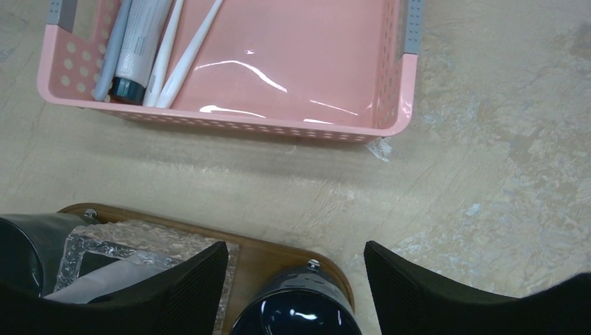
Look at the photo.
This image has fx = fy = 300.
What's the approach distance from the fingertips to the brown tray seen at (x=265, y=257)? 6.9 cm
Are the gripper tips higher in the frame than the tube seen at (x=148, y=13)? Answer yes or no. No
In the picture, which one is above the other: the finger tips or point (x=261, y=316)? The finger tips
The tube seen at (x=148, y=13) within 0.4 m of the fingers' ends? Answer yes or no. Yes
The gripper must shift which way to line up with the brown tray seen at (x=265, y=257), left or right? Left
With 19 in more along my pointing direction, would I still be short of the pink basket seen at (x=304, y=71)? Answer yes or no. No
